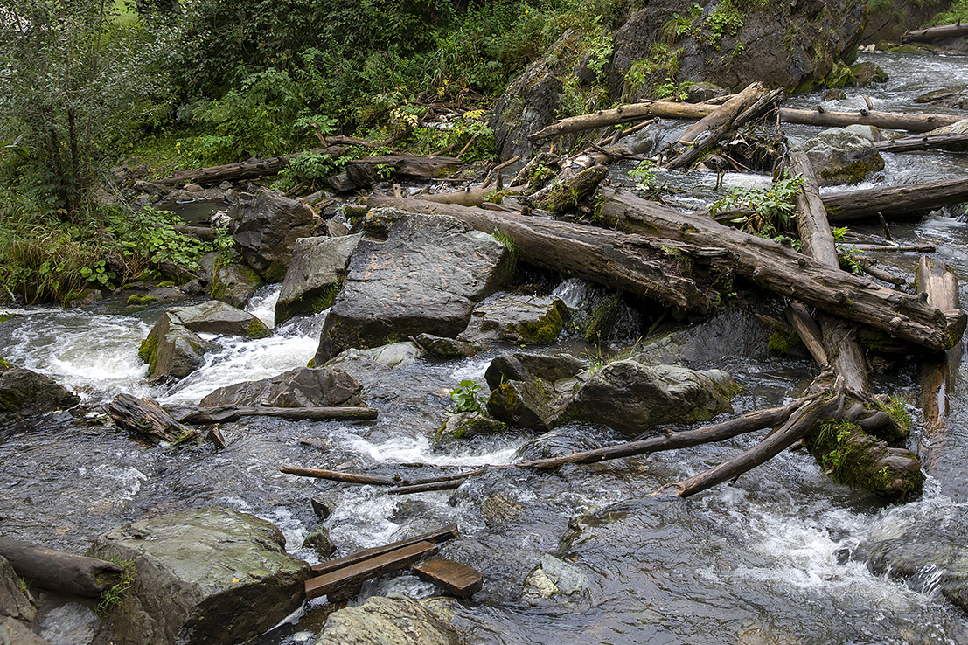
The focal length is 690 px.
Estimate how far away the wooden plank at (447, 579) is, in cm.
374.8
